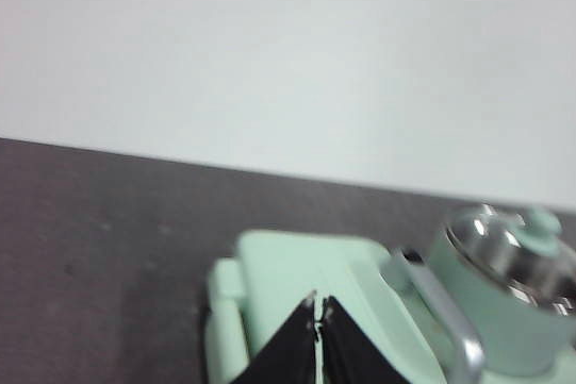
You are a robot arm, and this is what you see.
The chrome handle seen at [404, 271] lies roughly 31.7 centimetres from the fingertips.
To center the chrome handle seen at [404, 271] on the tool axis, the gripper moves 7.4 centimetres to the right and 14.1 centimetres down.
